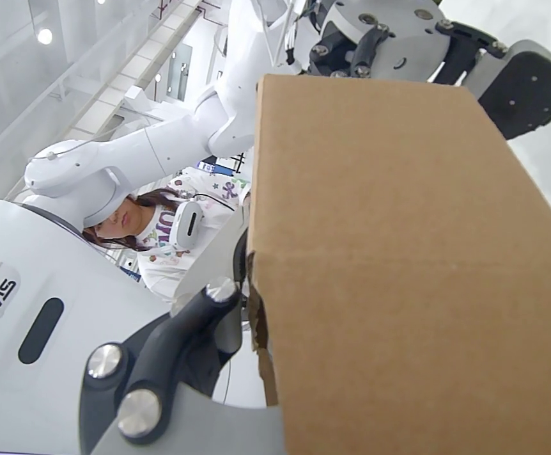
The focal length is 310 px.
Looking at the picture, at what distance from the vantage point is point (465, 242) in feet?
0.24

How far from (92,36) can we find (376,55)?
6.50 meters

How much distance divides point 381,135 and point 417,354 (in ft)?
0.22

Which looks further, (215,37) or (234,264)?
(215,37)

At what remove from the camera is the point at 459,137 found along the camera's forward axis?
0.319 feet

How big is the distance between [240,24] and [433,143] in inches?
12.13

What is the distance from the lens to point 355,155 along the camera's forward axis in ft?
0.30

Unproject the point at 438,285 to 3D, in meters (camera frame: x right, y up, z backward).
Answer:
(0.036, -0.013, -0.069)

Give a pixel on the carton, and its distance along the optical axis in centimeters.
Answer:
(411,263), 7.1 centimeters

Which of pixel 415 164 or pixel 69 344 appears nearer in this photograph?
pixel 415 164

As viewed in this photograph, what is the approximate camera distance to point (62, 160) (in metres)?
0.45

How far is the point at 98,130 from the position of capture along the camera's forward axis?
16.682ft

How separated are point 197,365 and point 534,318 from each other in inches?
2.96

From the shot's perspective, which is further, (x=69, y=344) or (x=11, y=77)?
(x=11, y=77)

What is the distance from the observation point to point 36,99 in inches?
167.16

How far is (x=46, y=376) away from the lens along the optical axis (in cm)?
32.2

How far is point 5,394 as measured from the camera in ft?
0.96

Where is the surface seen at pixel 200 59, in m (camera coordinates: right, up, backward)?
(-1.496, 3.358, -5.775)
